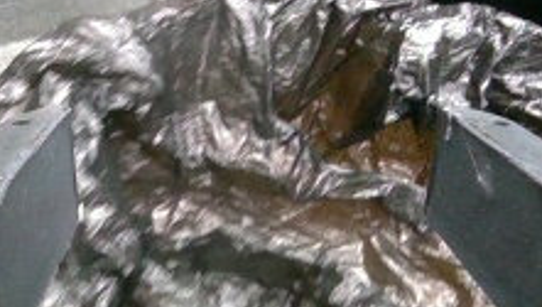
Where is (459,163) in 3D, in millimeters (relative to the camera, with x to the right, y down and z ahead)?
(32, 1, 98)

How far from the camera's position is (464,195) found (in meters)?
0.097

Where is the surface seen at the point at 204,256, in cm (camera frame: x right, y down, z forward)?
(-2.5, 3.8, 20.0)

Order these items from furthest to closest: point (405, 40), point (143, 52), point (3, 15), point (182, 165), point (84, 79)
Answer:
point (3, 15) → point (405, 40) → point (182, 165) → point (143, 52) → point (84, 79)

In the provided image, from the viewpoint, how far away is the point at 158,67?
19.8 centimetres

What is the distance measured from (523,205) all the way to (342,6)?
0.576 feet

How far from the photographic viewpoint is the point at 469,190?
9.5cm

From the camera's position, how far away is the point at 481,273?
0.093m

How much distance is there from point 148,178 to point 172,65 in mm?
47

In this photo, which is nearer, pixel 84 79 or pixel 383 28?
pixel 84 79

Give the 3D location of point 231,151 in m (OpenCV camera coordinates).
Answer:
(-0.017, -0.001, 0.227)

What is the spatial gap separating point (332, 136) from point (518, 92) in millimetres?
80

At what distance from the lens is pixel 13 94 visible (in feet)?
0.504

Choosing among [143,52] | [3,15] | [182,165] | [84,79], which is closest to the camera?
[84,79]

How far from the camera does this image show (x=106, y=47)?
0.597 feet

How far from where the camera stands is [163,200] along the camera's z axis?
0.205m

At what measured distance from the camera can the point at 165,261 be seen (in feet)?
0.623

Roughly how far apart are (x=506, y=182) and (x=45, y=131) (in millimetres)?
74

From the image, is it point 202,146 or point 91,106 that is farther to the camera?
point 202,146

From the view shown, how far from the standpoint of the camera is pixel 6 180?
0.228ft

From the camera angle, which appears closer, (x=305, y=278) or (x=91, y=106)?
(x=91, y=106)

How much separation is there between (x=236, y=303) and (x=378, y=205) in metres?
0.074

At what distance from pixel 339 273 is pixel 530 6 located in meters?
1.284
